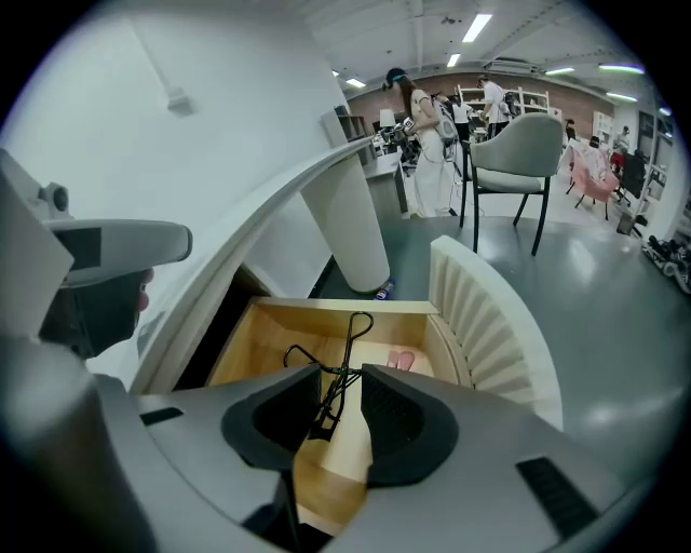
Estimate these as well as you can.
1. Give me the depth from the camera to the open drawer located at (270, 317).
10.4 inches
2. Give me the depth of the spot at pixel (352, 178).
21.3 inches
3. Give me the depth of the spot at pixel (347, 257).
31.5 inches
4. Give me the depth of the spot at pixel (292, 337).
11.0 inches
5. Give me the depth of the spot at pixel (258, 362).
9.4 inches
